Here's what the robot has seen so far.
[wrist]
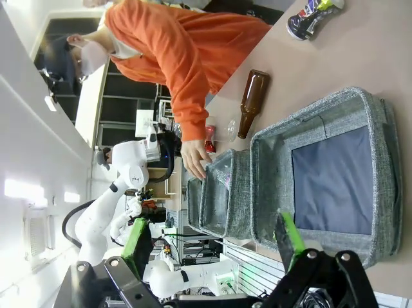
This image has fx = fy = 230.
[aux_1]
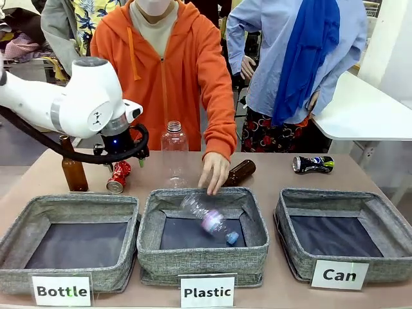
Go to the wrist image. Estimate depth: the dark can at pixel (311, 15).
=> 34.1 centimetres
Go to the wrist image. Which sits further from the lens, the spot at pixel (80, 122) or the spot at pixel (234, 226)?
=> The spot at pixel (80, 122)
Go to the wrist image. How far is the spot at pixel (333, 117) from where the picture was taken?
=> 33.9 centimetres
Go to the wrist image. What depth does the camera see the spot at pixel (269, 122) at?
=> 57.2 centimetres
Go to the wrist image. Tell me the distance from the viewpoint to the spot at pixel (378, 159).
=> 20.6 centimetres
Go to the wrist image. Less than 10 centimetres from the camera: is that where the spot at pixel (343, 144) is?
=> Nope
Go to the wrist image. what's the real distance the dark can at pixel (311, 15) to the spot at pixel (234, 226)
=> 46.8 centimetres
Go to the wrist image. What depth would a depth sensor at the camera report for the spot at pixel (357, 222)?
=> 29.1 centimetres
